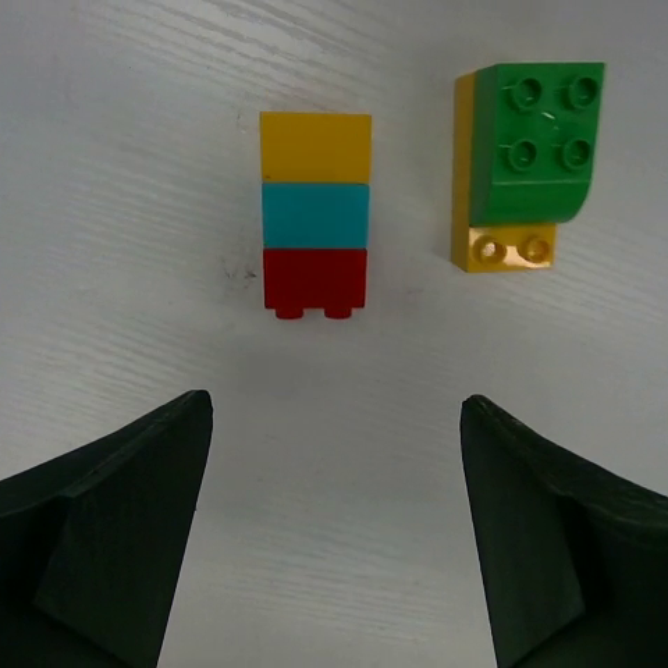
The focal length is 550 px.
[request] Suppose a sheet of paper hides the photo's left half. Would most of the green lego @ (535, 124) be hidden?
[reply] no
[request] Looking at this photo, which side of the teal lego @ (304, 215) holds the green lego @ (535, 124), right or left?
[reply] right
